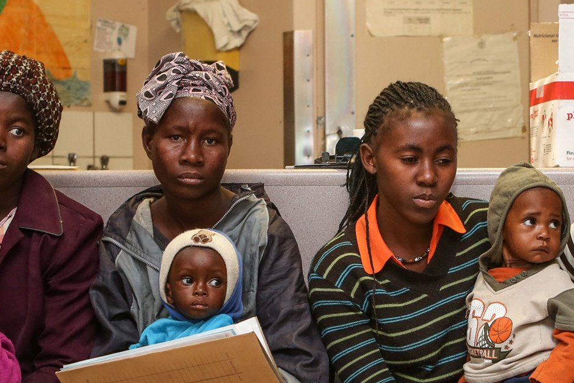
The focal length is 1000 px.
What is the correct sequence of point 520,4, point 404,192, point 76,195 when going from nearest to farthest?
point 404,192 < point 76,195 < point 520,4

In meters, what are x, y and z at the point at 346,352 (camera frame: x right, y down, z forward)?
(0.11, 0.29, 1.78)

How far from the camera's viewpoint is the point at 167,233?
1.97m

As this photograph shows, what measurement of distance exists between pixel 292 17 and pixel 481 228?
3.15m

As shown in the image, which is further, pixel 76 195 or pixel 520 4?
pixel 520 4

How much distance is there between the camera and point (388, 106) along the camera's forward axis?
191 cm

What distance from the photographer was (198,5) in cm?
527

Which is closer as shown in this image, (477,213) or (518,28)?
(477,213)

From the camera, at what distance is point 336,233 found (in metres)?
2.08

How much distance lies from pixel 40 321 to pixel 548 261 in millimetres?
966

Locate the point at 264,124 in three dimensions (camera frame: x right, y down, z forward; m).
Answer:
(-0.11, -0.33, 5.14)

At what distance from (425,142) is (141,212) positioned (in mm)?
578

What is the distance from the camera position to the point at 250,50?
5.14m

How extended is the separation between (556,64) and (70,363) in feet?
4.76

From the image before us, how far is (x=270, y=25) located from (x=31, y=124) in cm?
309

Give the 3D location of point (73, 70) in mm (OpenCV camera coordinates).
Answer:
(-1113, -633, 5500)

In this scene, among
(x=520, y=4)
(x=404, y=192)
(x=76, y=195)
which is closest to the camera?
(x=404, y=192)

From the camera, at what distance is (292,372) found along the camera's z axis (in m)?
1.79

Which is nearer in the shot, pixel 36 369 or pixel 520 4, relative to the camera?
pixel 36 369

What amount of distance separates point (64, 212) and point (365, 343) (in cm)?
68

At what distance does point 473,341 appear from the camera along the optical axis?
1.78m

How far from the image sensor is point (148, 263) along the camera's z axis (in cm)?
191

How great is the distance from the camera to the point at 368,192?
204 centimetres
